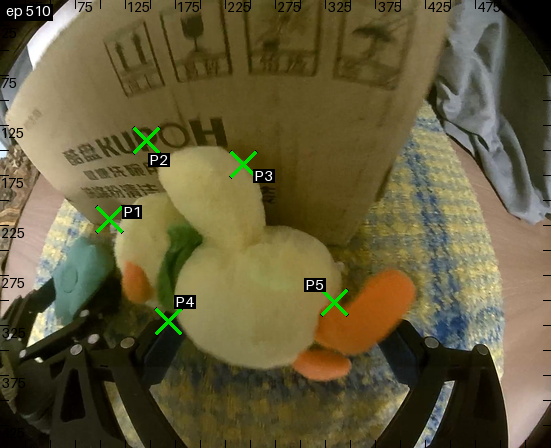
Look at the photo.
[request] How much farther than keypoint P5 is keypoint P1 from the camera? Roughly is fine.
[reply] About 0.07 metres.
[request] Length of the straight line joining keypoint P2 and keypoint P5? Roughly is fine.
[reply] About 0.09 metres.
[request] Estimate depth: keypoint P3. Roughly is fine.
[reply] About 0.06 metres.
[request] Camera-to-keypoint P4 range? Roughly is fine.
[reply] About 0.08 metres.
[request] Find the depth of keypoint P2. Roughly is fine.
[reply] About 0.06 metres.
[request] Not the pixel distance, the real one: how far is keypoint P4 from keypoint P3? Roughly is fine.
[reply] About 0.07 metres.
